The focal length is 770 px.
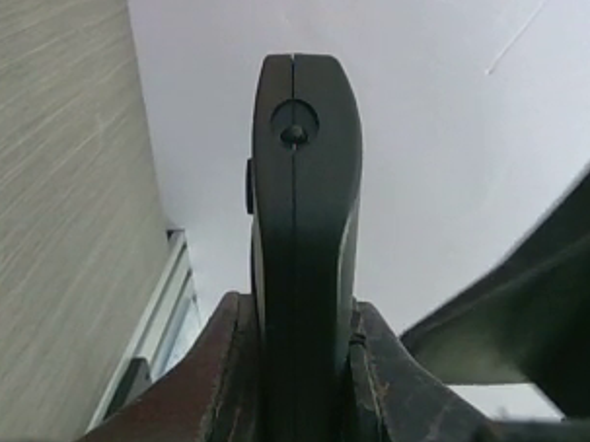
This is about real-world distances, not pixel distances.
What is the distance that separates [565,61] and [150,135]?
1.276 feet

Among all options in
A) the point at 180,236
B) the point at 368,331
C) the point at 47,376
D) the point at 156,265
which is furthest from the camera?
the point at 180,236

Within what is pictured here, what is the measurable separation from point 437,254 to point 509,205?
86mm

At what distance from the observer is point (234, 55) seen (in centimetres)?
69.6

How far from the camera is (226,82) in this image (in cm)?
70.7

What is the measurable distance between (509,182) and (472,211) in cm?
4.5

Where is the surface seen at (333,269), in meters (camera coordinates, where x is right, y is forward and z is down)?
(0.005, 0.094, 0.006)

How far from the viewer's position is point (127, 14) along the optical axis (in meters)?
0.620

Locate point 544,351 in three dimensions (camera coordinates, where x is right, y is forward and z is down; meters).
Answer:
(0.078, 0.236, 0.041)

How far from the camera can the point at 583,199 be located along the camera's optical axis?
0.218 m

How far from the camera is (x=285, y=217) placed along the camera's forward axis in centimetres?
9.2

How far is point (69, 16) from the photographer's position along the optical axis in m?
0.487

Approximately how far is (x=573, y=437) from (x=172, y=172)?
2.370ft

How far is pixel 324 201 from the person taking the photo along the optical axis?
0.092m

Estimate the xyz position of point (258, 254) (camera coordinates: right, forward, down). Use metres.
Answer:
(-0.005, 0.100, 0.004)

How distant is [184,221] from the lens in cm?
76.3

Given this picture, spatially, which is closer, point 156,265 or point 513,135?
point 156,265

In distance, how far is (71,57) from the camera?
1.594 feet

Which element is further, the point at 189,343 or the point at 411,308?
the point at 411,308

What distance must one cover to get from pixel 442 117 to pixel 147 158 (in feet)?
0.896

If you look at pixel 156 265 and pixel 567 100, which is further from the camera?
pixel 567 100

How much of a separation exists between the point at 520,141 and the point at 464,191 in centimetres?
7.2

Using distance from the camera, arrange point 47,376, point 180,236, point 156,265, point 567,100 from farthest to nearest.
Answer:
point 180,236 → point 567,100 → point 156,265 → point 47,376
